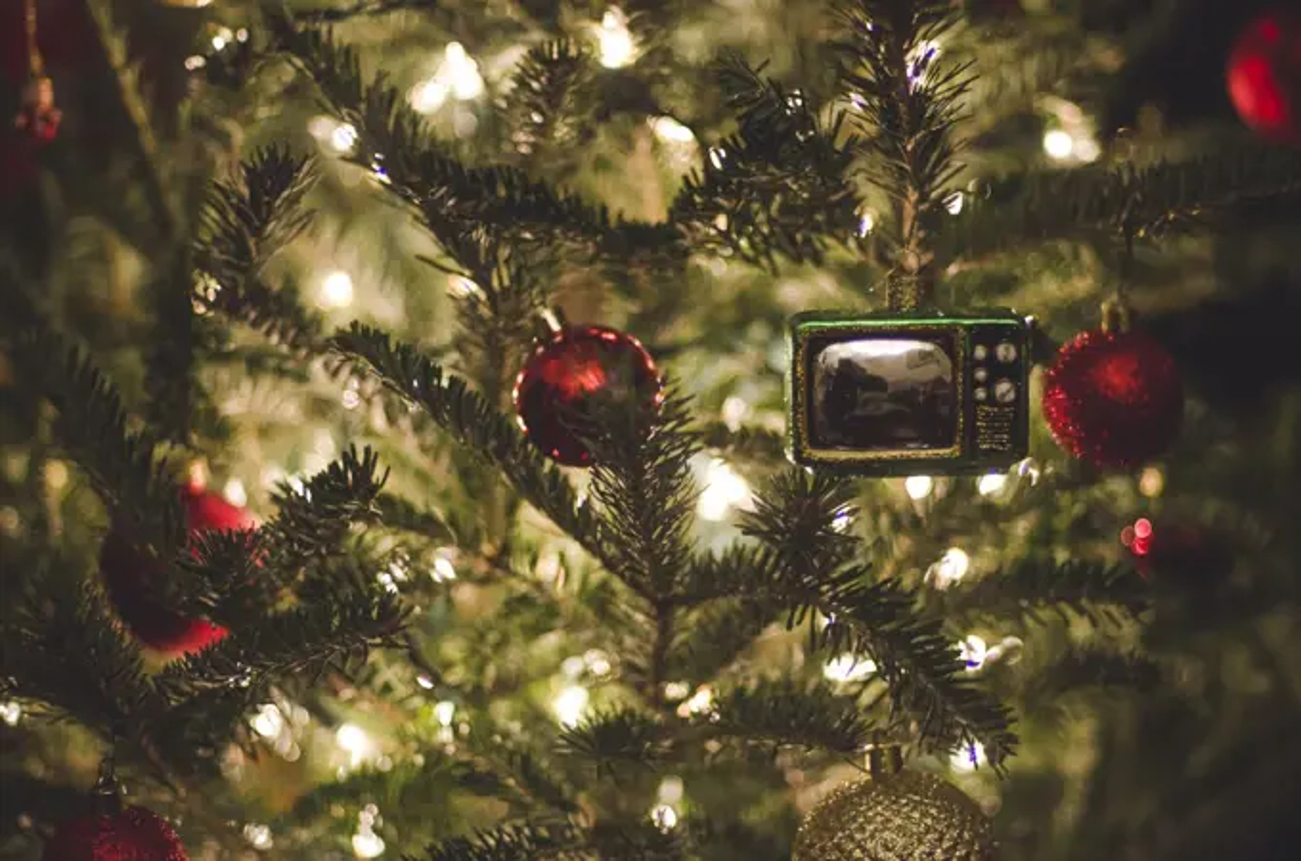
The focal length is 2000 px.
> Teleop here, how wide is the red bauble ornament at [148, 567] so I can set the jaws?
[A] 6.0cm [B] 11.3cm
A
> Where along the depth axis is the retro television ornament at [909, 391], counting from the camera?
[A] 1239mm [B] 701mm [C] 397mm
B
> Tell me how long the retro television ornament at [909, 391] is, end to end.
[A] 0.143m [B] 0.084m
B
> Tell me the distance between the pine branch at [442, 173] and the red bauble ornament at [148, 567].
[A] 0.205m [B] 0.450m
A
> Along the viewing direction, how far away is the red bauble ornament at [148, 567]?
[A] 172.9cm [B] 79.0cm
B
